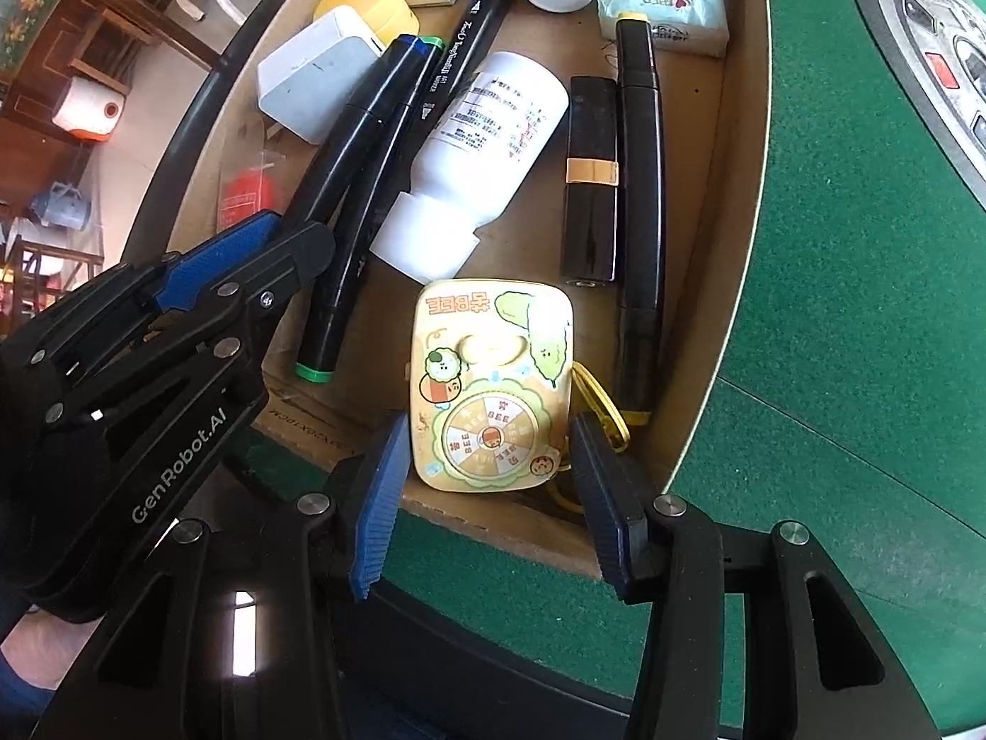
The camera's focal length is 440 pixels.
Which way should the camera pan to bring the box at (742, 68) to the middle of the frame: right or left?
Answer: right
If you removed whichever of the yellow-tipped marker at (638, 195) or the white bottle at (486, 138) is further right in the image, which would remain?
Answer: the white bottle
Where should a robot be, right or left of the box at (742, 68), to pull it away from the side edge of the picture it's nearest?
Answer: left
